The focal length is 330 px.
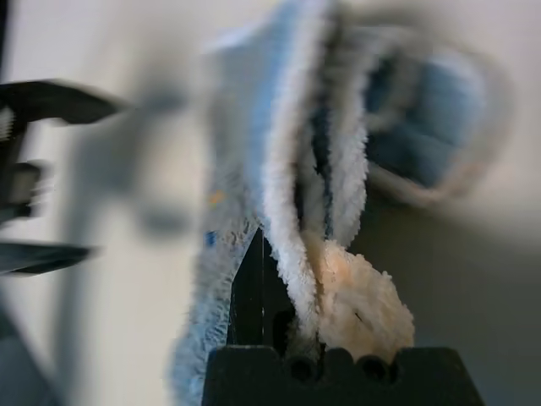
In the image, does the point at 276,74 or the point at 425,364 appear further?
the point at 276,74

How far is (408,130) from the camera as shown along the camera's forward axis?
0.119 metres

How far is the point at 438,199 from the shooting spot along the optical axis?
0.116 meters

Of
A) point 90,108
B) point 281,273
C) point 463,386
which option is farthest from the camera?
point 90,108

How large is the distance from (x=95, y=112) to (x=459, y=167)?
18.6 cm

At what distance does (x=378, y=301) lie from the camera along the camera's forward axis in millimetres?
85

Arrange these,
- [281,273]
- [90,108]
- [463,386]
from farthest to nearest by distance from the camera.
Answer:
[90,108]
[281,273]
[463,386]

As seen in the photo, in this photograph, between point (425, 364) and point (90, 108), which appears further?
point (90, 108)

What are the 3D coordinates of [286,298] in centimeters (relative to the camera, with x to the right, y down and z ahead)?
(0.5, 2.5, 8.9)

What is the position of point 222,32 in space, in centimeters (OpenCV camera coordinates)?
(-2.5, -9.7, 18.9)

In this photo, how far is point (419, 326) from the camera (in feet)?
0.389

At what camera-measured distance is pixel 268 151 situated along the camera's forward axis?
4.05 inches

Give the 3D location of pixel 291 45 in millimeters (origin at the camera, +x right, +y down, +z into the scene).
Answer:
(8, -50, 106)

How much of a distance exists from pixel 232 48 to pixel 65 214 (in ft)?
0.892

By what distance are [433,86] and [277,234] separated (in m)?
0.071

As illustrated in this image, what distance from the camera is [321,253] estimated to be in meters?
0.096

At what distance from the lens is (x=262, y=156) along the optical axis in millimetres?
106

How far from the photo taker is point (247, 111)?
5.02 inches

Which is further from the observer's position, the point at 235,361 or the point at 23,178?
the point at 23,178

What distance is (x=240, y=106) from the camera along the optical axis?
0.431 feet
